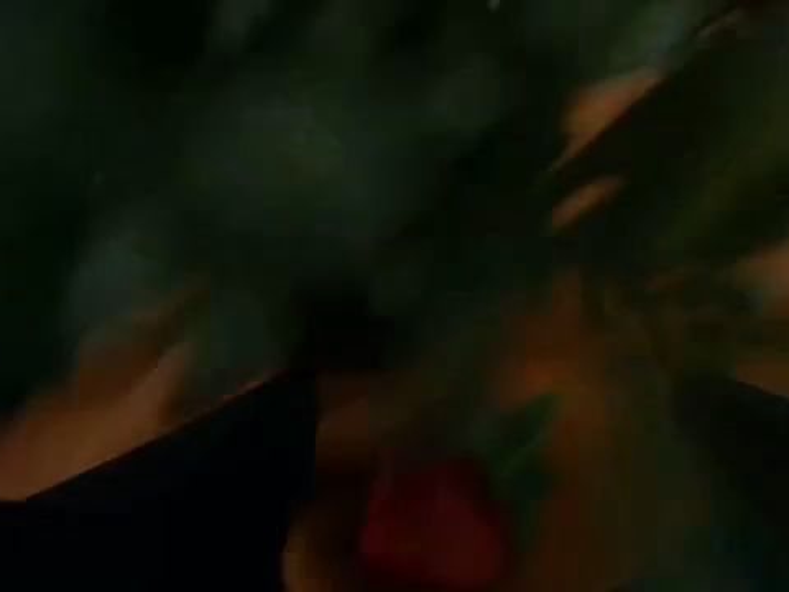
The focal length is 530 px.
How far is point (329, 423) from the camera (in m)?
0.13
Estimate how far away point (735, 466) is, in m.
0.09
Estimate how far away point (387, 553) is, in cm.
11.0
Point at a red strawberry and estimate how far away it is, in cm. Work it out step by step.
Location: (434, 528)
Edges: (365, 525), (503, 525)
Span in pixels = 503 - 365 = 138 px
Real span ~ 3.0 cm
Depth = focal length * real span / span in pixels = 530 * 3.0 / 138 = 11.5 cm
